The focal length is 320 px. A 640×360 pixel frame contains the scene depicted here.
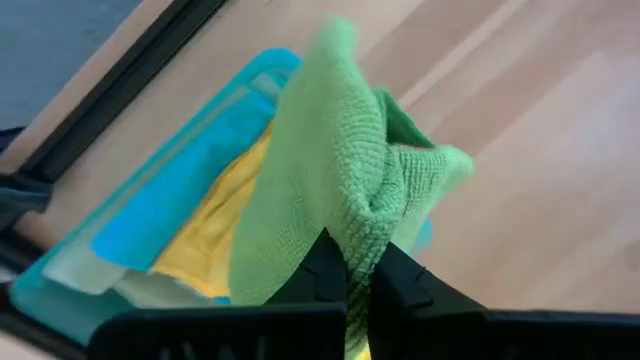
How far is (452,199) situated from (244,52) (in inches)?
9.30

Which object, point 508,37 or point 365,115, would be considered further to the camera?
point 508,37

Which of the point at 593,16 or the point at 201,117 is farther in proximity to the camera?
the point at 593,16

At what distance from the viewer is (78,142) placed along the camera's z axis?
0.742 ft

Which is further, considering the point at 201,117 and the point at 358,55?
the point at 358,55

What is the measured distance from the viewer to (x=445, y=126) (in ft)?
0.975

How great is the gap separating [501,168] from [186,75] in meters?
0.301

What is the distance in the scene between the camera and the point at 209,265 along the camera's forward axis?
0.233 metres

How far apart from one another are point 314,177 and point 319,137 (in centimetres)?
1.4

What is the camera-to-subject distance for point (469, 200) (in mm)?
329

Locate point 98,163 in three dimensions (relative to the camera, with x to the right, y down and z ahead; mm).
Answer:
(-175, -15, 250)

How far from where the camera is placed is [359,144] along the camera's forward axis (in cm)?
9.6

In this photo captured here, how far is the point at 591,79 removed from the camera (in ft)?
1.007

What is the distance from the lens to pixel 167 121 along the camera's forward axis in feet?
0.826

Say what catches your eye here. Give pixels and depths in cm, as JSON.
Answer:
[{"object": "yellow towel", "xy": [216, 235], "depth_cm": 22.7}, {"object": "teal towel", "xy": [171, 204], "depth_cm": 20.6}, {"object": "green towel", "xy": [361, 245], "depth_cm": 8.1}]

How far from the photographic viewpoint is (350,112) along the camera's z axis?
0.101m

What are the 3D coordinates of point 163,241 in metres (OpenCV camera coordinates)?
(-0.105, 0.038, 0.213)

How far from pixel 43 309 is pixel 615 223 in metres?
0.552
